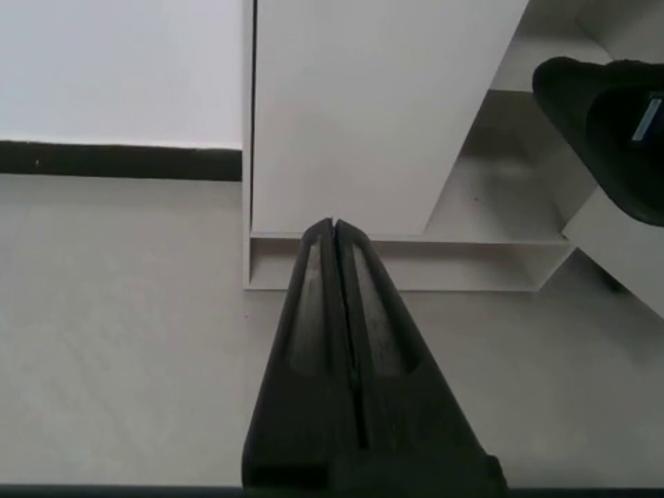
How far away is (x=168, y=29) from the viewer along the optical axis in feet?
1.74

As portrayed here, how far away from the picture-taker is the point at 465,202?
1.947 ft

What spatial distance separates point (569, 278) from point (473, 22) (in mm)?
475

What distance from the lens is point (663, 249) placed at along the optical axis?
48.5 centimetres

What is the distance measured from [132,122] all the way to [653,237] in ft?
2.10

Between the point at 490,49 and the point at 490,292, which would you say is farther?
the point at 490,292

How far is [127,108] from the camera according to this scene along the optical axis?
1.943 feet

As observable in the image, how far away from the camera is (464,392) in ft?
1.85

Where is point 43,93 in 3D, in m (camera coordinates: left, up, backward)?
(0.377, 0.204, -0.561)

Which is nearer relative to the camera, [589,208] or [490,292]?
[589,208]

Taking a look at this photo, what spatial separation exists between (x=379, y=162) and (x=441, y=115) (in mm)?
71

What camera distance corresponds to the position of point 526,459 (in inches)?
20.64

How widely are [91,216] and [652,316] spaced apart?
82.1 cm

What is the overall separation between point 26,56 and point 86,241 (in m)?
0.24

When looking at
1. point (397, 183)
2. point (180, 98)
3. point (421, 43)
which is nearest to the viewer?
point (421, 43)

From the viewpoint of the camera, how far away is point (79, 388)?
0.48 meters

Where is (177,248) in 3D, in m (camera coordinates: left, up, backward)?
(0.213, 0.001, -0.608)

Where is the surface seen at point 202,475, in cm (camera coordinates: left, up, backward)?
(13.3, -23.3, -45.1)

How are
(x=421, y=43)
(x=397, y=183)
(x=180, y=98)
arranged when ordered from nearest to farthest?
(x=421, y=43) < (x=397, y=183) < (x=180, y=98)

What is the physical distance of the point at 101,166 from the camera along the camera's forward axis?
638 mm

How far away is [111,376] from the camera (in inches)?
19.36

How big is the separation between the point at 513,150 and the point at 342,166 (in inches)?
13.18

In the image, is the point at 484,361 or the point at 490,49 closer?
the point at 490,49
